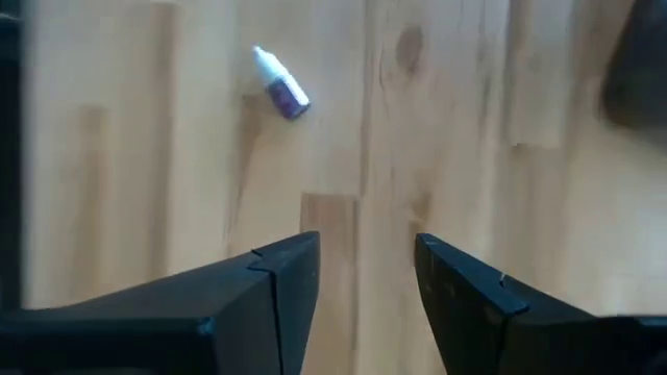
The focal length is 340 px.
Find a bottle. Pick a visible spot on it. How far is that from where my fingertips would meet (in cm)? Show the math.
Where the fingertips would meet: pixel (371, 246), depth ≈ 10.9 cm
Bottle: pixel (281, 80), depth ≈ 22.4 cm
Ahead = object depth - fingertip depth = 22.4 - 10.9 = 11.5 cm
Right of the fingertips ≈ -4.8 cm
Down from the fingertips ≈ -9.0 cm
Total distance = √(ahead² + right² + down²) = √(11.5² + (-4.8)² + (-9.0)²) = 15.4 cm
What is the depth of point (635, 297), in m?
0.255
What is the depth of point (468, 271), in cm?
7.7
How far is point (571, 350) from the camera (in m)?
0.044
